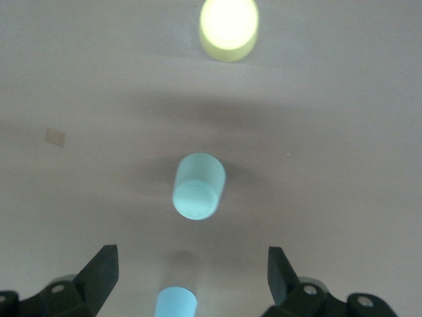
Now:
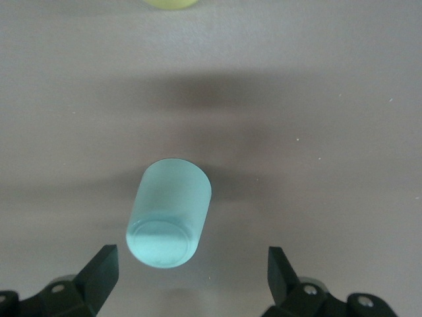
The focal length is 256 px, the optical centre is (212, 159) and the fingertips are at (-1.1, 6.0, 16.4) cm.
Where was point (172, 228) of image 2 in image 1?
[203, 192]
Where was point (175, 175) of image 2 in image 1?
[204, 162]
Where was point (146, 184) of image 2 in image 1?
[184, 165]
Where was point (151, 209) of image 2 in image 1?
[190, 179]
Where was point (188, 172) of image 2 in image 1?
[213, 162]
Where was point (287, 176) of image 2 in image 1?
[280, 178]
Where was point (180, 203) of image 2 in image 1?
[209, 178]
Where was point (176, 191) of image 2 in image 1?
[206, 171]
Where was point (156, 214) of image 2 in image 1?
[194, 182]
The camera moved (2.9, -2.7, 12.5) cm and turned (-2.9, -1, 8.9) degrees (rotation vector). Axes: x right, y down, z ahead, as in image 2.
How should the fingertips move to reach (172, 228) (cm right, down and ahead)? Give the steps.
In image 1: (203, 192)
Lens distortion: small
Corrected for the turn = (203, 192) rotated by (2.9, 1, -8.9) degrees = (212, 180)
Disparity in y = 180 - 228 = -48 px
Pixels from centre = 180 - 159 = 21 px
Depth = (focal length * move down - pixels from centre * move ahead) / disparity = (256 * (-2.7) - 21 * 12.5) / (-48) = (-691.2 - 262.5) / (-48) = -953.7 / (-48) = 19.9 cm
Right of the camera = (x - centre x) * depth / focal length = (172 - 212) * 19.9 / 256 = -3.1 cm
Down from the camera = (y - centre y) * depth / focal length = (228 - 159) * 19.9 / 256 = 5.4 cm
From the fingertips = (right, down, depth) - fingertips = (-3.1, 5.4, 19.9) - (-1.1, 6.0, 16.4) = (-2.0, -0.6, 3.5) cm
Is that point where the fingertips would close? no
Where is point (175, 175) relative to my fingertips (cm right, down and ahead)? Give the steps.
In image 1: (204, 162)
Lens distortion: small
Corrected for the turn = (204, 162) rotated by (2.9, 1, -8.9) degrees = (208, 150)
Disparity in x = 208 - 175 = 33 px
Pixels from centre = 208 - 212 = -4 px
Depth = (focal length * move right - pixels from centre * move ahead) / disparity = (256 * 2.9 - (-4) * 12.5) / 33 = (742.4 - (-50)) / 33 = 792.4 / 33 = 24.0 cm
Right of the camera = (x - centre x) * depth / focal length = (175 - 212) * 24.0 / 256 = -3.5 cm
Down from the camera = (y - centre y) * depth / focal length = (175 - 159) * 24.0 / 256 = 1.5 cm
From the fingertips = (right, down, depth) - fingertips = (-3.5, 1.5, 24.0) - (-1.1, 6.0, 16.4) = (-2.4, -4.5, 7.6) cm
Is that point where the fingertips would close? no
